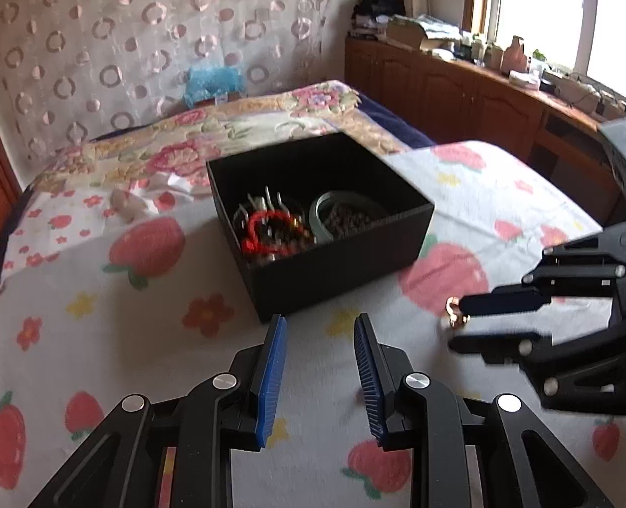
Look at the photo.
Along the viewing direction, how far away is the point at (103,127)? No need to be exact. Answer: 149 centimetres
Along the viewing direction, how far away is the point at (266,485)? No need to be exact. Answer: 12 centimetres
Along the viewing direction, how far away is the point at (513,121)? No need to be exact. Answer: 103 centimetres
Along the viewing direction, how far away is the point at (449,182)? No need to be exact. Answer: 31 centimetres
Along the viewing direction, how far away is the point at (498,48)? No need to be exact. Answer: 114 centimetres
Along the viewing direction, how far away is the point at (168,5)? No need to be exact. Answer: 119 centimetres
